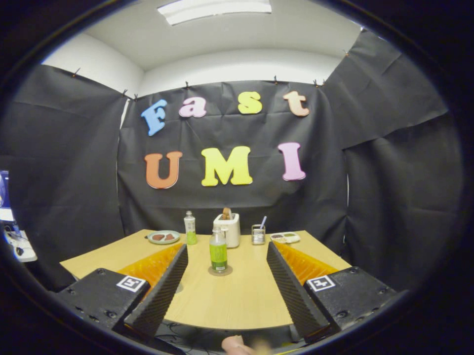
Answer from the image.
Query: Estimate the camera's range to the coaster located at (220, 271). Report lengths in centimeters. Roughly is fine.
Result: It's 49 centimeters away.
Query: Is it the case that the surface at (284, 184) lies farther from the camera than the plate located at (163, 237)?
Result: yes
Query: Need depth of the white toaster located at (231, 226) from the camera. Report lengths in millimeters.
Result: The camera is 730 millimeters from the white toaster located at (231, 226).
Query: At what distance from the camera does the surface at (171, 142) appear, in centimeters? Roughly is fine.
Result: That's 109 centimeters.
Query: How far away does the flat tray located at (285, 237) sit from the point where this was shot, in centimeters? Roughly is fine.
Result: It's about 79 centimeters away.
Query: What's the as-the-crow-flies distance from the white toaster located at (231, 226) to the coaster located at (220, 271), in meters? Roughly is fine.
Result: That's roughly 0.28 meters.
